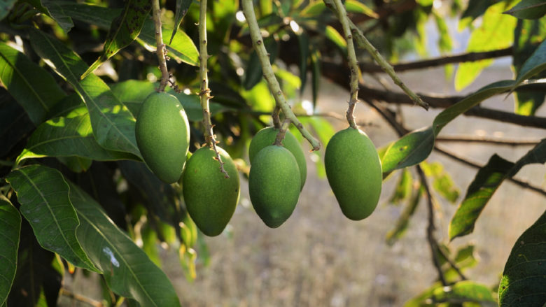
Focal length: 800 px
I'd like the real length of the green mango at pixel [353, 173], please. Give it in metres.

0.084

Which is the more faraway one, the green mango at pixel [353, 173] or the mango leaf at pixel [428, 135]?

mango leaf

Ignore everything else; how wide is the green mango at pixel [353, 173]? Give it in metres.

0.051

